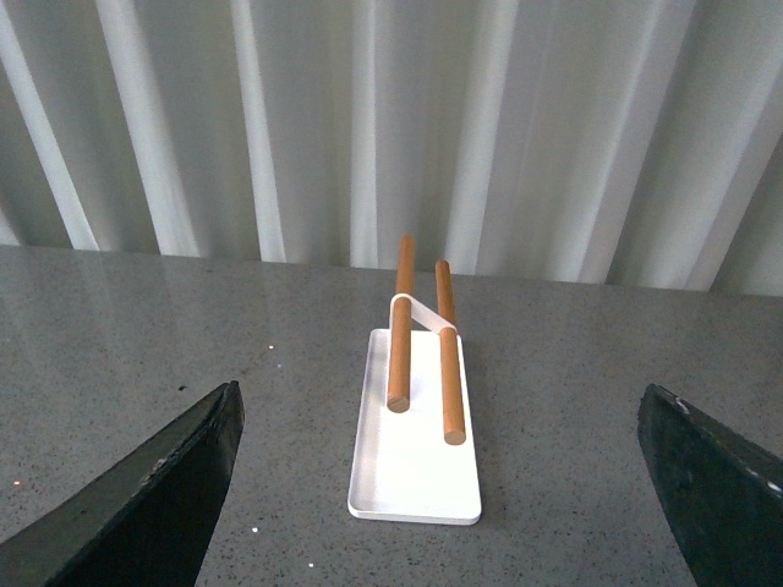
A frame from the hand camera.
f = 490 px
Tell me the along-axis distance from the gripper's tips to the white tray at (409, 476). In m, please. 0.210
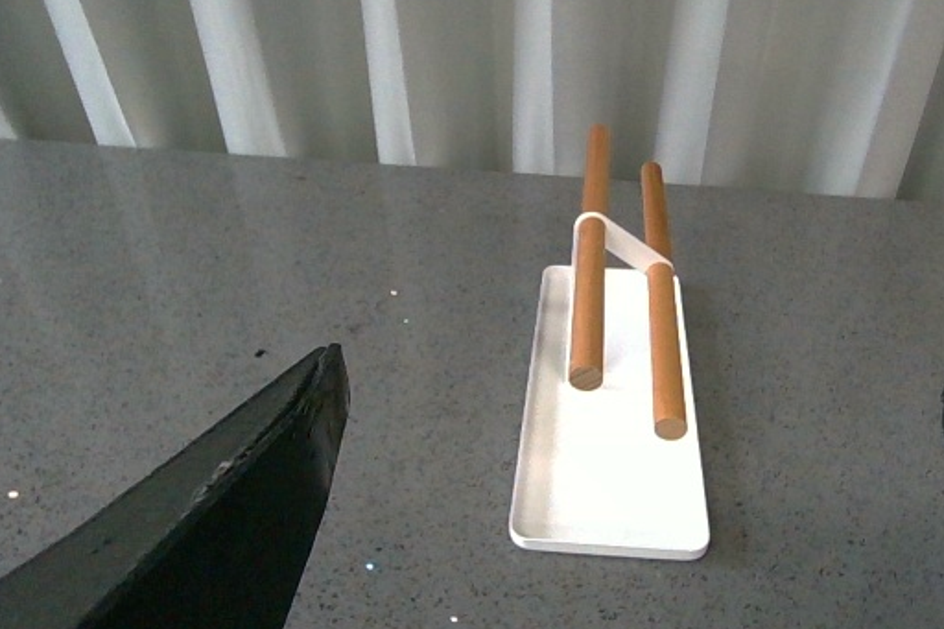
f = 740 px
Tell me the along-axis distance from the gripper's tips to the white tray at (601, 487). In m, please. 0.211
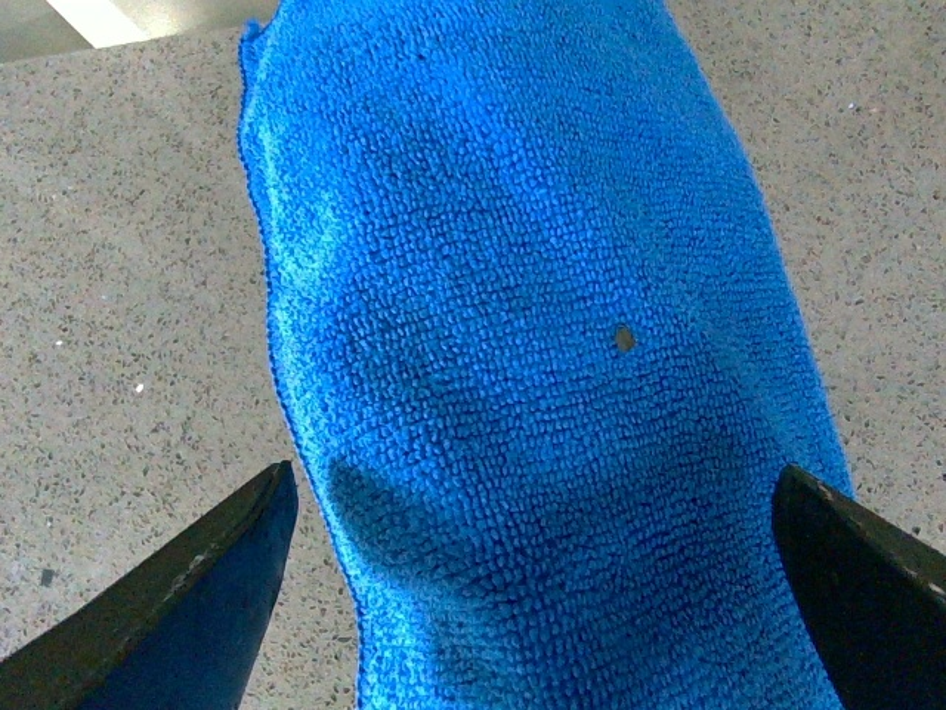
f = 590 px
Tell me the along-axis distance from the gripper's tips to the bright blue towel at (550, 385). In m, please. 0.008
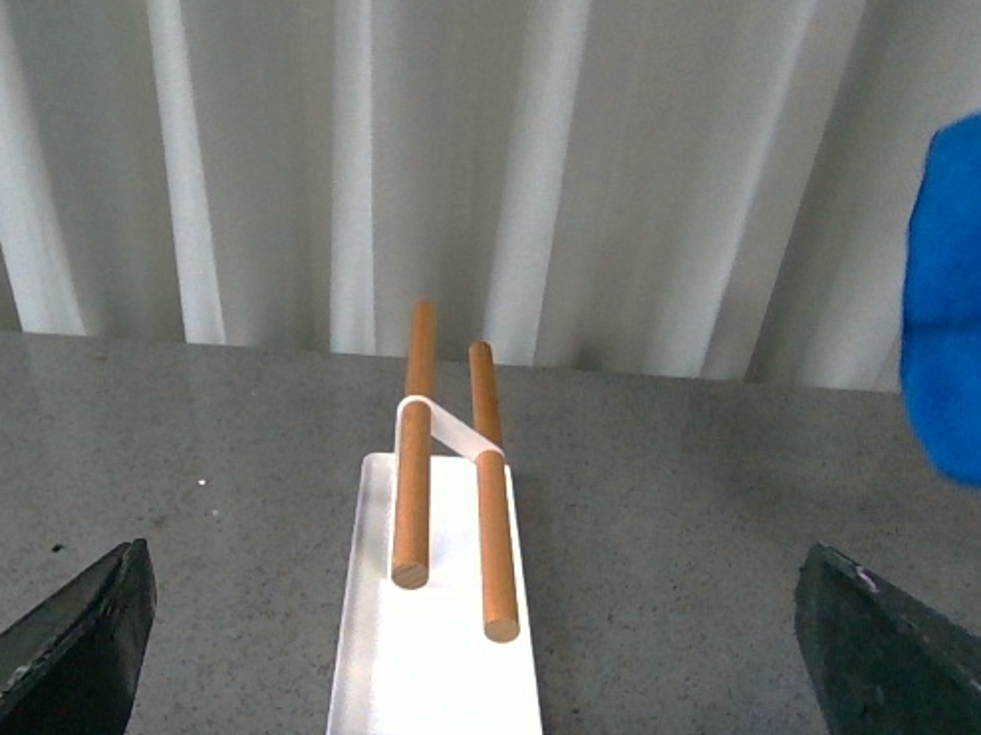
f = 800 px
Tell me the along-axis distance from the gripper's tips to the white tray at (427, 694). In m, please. 0.210
